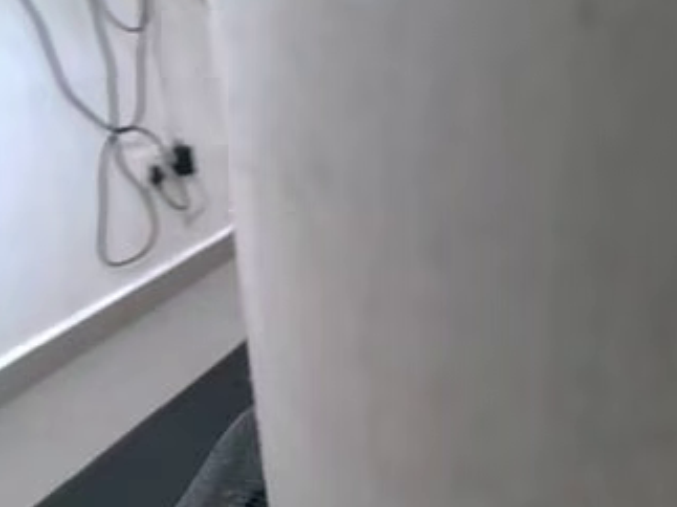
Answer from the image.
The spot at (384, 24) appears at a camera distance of 4 centimeters.
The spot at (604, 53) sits 4 centimeters from the camera.
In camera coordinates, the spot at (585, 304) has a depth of 4 centimeters.
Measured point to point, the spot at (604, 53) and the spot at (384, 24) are 1 centimeter apart.
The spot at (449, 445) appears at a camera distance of 5 centimeters.
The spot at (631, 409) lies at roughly 5 centimeters from the camera.
